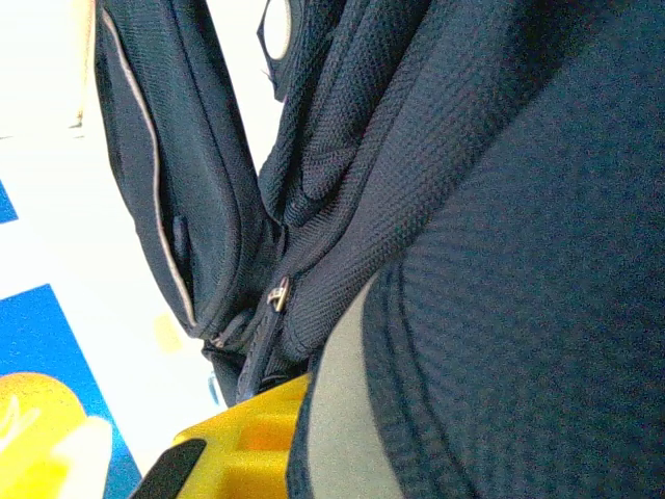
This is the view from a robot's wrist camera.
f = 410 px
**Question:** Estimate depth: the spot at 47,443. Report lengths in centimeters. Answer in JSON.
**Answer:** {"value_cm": 58.1}

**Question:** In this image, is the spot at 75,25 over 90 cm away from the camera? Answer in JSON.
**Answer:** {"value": false}

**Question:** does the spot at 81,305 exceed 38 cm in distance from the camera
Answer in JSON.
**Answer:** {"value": true}

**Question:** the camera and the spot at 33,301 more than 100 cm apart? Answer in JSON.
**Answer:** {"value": false}

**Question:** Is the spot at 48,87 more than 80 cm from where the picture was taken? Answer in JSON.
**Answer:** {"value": false}

